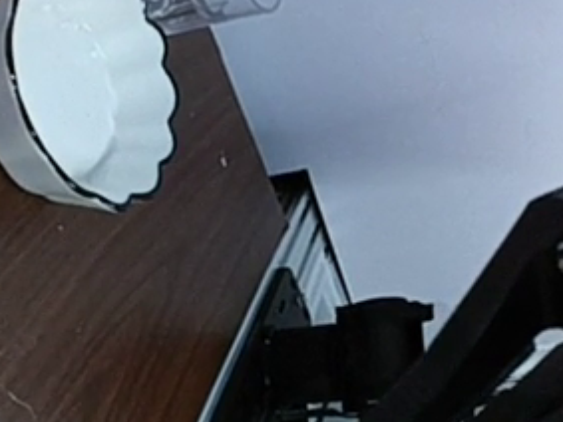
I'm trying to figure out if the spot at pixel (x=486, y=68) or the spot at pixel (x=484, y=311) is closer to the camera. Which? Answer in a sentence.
The spot at pixel (x=484, y=311) is nearer.
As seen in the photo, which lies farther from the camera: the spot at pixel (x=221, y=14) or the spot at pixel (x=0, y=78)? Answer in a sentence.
My answer is the spot at pixel (x=221, y=14).
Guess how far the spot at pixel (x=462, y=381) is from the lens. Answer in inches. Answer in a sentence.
I'd say 4.2 in.
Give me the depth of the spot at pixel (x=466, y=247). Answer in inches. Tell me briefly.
Approximately 27.1 in.
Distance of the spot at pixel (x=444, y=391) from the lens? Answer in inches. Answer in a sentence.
I'd estimate 4.0 in.
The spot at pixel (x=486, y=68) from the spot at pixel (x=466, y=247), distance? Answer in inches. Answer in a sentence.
I'd say 8.1 in.
